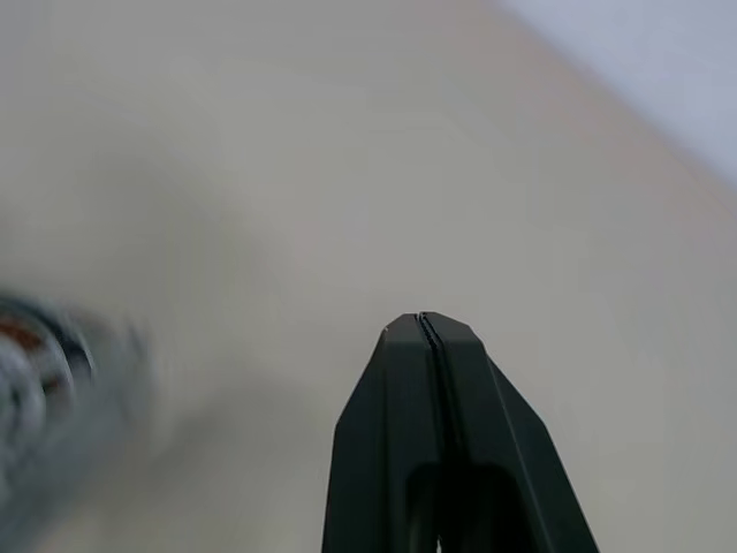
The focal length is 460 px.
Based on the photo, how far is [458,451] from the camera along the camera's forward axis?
0.197ft

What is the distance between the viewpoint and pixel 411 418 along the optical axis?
63mm

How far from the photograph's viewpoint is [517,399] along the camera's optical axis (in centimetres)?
6.8

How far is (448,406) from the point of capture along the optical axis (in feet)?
0.21

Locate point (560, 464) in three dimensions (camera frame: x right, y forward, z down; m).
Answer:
(0.027, 0.061, 0.026)

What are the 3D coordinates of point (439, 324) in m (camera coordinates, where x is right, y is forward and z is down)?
(0.014, 0.083, 0.009)

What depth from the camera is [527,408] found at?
0.219 feet

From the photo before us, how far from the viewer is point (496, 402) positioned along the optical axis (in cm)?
6.5

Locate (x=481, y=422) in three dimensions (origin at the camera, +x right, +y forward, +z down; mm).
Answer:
(16, 62, 20)

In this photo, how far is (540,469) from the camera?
6.0 cm

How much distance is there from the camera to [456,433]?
0.201ft

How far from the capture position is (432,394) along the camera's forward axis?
67 millimetres
